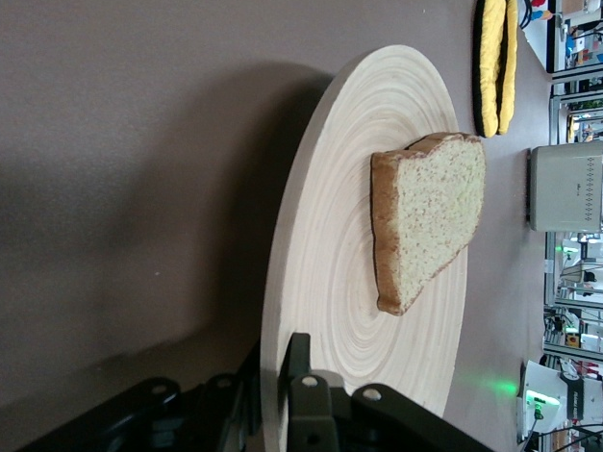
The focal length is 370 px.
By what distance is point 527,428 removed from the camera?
3.582 ft

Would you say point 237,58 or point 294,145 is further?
point 294,145

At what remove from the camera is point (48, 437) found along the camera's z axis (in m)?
0.09

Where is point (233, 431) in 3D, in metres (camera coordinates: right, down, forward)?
(-0.017, 0.051, 0.092)

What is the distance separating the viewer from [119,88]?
137 mm

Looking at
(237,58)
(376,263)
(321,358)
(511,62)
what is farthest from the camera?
(511,62)

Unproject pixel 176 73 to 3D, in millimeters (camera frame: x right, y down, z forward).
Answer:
(-52, -64, 156)

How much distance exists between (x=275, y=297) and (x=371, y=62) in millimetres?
132

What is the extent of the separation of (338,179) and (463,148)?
0.13 m

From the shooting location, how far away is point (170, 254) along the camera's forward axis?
0.15 metres

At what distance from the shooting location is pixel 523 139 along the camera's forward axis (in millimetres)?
981

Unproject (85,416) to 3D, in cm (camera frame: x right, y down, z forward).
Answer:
(-5.8, 5.1, 9.9)

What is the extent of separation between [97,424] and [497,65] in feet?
2.32

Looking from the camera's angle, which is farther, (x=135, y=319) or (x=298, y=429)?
(x=135, y=319)

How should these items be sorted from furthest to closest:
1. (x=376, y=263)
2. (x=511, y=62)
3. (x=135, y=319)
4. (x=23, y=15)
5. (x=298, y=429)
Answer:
(x=511, y=62) → (x=376, y=263) → (x=135, y=319) → (x=23, y=15) → (x=298, y=429)

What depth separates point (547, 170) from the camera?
1.04 meters

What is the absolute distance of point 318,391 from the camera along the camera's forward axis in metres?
0.11

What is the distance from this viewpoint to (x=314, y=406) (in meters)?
0.10

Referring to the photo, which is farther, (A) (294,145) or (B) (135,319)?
(A) (294,145)

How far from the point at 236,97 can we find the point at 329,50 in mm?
97

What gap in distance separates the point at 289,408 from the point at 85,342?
0.08 meters

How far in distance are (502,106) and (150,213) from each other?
0.63m

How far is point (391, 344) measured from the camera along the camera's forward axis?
0.956 ft
